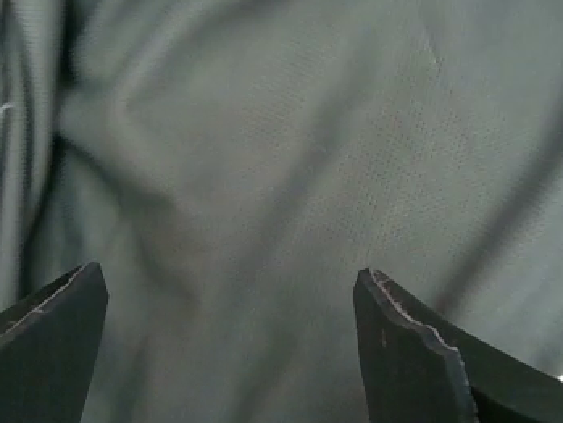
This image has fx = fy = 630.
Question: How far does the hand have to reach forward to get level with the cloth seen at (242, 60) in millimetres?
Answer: 69

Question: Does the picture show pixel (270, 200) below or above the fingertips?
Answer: above

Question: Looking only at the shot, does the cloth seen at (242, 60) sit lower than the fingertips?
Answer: no

